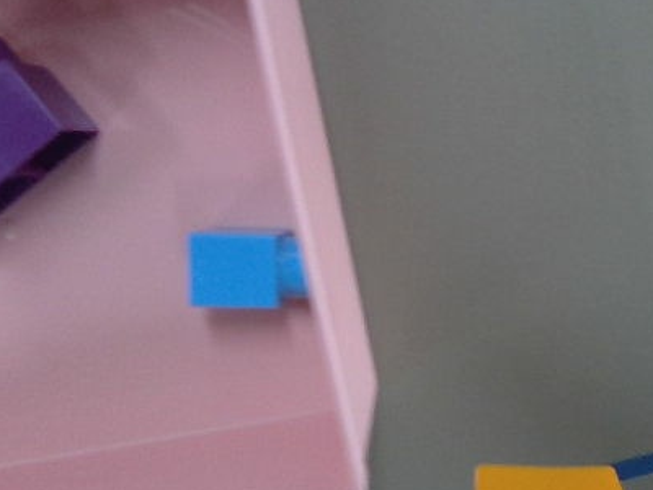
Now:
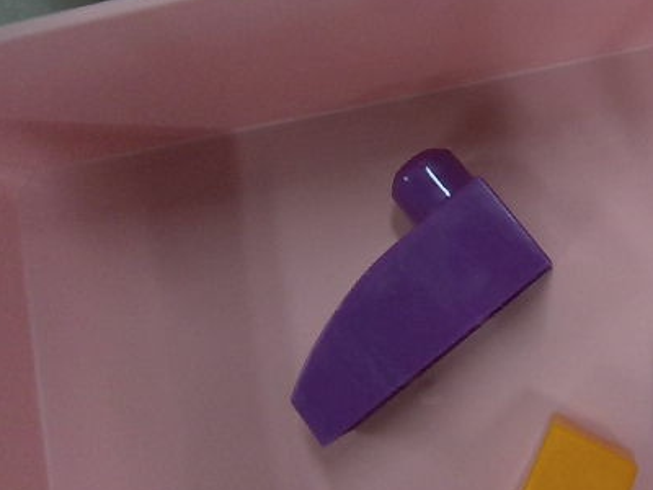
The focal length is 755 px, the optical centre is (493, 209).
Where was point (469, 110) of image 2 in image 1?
[29, 2]
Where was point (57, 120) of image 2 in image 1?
out of view
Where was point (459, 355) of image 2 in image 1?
[30, 199]
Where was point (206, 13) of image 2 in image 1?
out of view
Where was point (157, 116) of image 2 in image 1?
out of view
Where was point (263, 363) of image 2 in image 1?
out of view
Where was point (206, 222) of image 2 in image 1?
out of view
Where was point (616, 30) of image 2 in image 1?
out of view
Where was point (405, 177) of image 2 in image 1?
out of view
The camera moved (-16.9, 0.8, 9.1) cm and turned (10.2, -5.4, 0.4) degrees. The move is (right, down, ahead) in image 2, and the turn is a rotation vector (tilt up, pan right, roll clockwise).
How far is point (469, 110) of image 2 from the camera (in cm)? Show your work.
Match in image 1: (29, 2)
Lens distortion: small
Corrected for the turn = (29, 2) rotated by (-10.2, 5.4, -0.4) degrees = (133, 151)
Shift in x = 133 - 469 = -336 px
Pixels from centre = 133 - 493 = -360 px
Depth = (focal length * move right - pixels from centre * move ahead) / shift = (755 * (-16.9) - (-360) * 9.1) / (-336) = (-12759.5 - (-3276)) / (-336) = -9483.5 / (-336) = 28.2 cm
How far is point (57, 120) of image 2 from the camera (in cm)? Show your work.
Match in image 1: out of view, so can't triangulate
Depth by eye ~ 25.5 cm
